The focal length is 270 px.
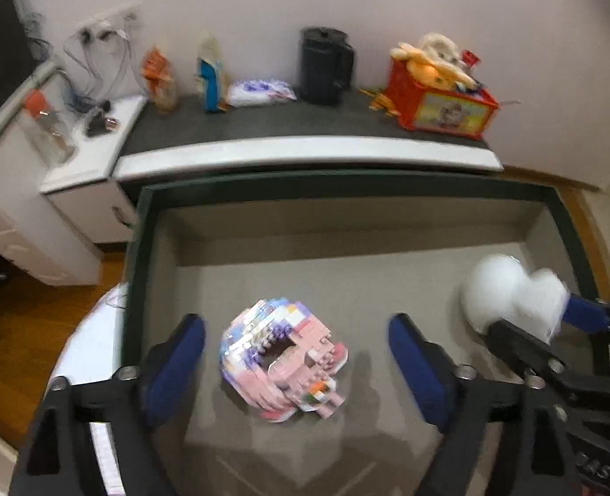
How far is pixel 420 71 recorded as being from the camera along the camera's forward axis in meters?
0.546

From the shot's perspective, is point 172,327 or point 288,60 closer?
point 172,327

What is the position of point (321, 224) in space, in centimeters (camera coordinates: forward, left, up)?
(15.7, -1.0, 1.3)

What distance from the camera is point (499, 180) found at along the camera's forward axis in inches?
5.48

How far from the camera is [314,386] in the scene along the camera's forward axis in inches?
4.21

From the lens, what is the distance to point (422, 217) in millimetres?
161

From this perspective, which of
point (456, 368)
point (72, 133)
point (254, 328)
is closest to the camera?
point (456, 368)

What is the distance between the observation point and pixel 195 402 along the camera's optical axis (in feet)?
0.395

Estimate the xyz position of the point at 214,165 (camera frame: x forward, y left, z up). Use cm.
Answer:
(60.9, 21.6, 19.9)

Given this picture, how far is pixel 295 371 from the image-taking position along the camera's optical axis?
111mm

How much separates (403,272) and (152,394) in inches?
5.86

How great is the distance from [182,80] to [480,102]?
0.941 meters

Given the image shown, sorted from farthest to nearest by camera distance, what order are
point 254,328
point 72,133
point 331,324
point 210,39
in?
1. point 72,133
2. point 210,39
3. point 331,324
4. point 254,328

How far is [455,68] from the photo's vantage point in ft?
1.673

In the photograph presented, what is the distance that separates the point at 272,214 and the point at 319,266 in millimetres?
44

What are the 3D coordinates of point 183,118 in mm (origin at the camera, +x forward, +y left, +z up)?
(682, 359, 385)

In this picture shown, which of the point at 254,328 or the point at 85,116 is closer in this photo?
the point at 254,328

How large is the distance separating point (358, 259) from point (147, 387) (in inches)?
5.27

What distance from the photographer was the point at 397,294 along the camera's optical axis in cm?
15.7

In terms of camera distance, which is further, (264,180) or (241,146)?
(241,146)

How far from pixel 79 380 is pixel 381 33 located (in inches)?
39.02

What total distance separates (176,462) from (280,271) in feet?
0.419

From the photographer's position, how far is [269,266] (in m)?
0.159
